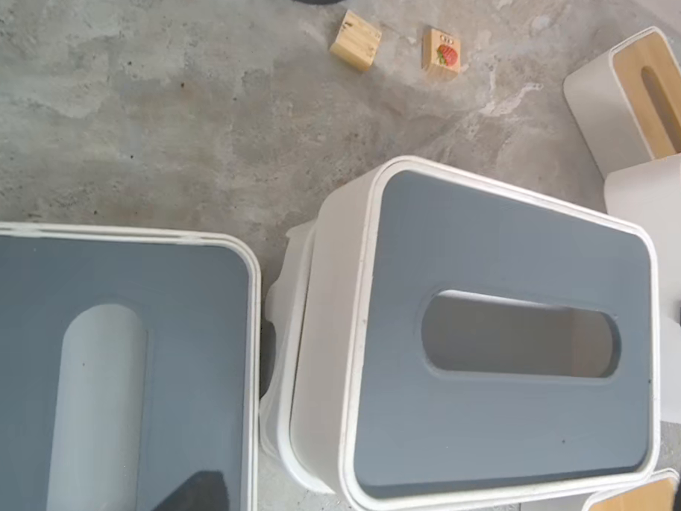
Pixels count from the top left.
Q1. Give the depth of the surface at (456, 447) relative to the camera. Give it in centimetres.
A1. 19.2 centimeters

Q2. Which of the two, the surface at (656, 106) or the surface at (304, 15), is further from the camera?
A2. the surface at (656, 106)

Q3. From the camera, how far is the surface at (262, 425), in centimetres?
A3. 25.7 centimeters

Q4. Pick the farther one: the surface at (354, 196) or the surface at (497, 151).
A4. the surface at (497, 151)

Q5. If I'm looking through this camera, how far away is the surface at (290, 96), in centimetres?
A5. 34.2 centimeters

